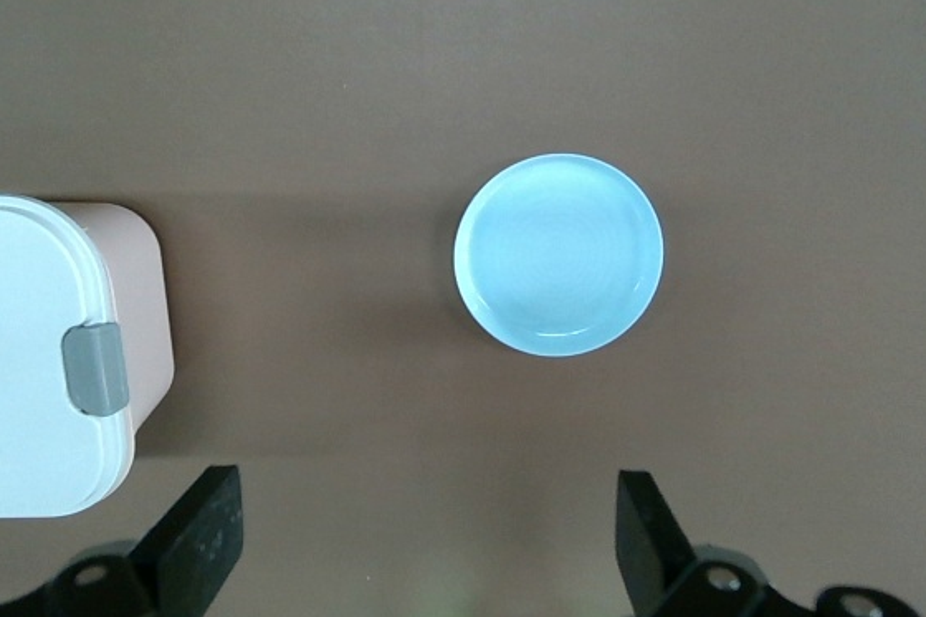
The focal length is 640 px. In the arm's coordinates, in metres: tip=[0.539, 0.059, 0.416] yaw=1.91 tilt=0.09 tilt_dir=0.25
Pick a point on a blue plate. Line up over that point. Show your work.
Blue plate: at (559, 242)
Where the gripper would land: (463, 223)
Error right in the picture ~ 0.085 m
Error up in the picture ~ -0.020 m
Picture right, in the arm's axes = (cos(yaw), sin(yaw)) = (cos(1.91), sin(1.91)) = (-0.333, 0.943)
Picture up, in the arm's axes = (-sin(yaw), cos(yaw)) = (-0.943, -0.333)
Move = error right * picture right + error up * picture up = 0.085 * (-0.333, 0.943) + (-0.020) * (-0.943, -0.333) = (-0.009, 0.087) m
Goal = tip + move = (0.539, 0.059) + (-0.009, 0.087) = (0.530, 0.146) m
Distance to move = sqrt((-0.009)**2 + 0.087**2) = 0.087 m
Already lined up (within 0.02 m)? 0.087 >= 0.02, so no
